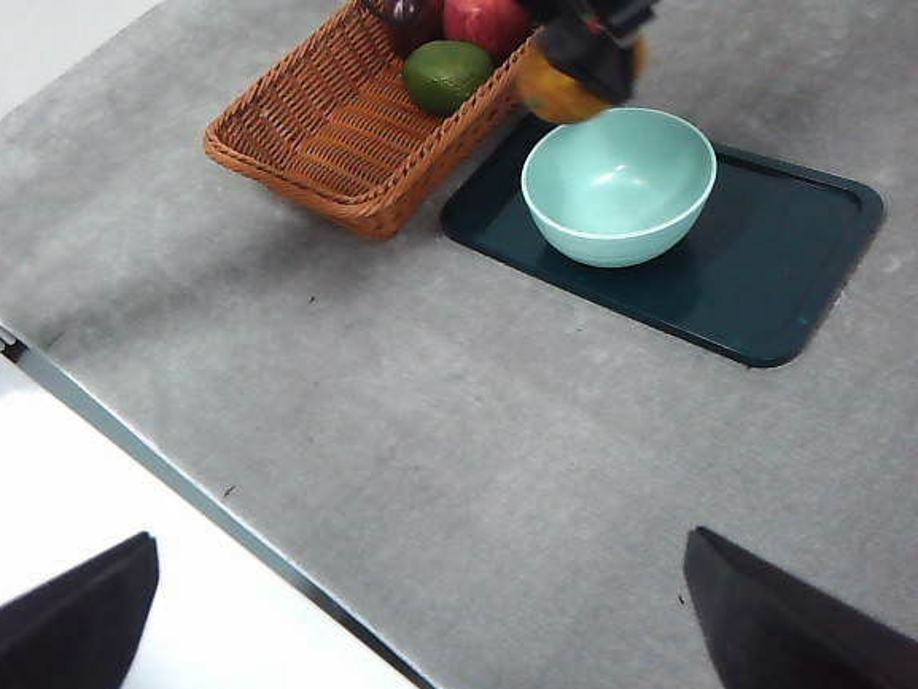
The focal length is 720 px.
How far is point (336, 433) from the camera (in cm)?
46.2
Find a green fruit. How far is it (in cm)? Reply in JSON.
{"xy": [446, 70], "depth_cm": 55.2}
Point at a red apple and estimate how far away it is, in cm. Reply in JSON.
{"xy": [498, 24], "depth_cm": 56.4}
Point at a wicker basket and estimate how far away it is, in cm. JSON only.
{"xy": [330, 131], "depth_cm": 61.9}
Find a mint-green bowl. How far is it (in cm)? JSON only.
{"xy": [619, 182], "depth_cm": 51.2}
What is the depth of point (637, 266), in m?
0.481
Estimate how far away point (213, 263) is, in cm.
57.4
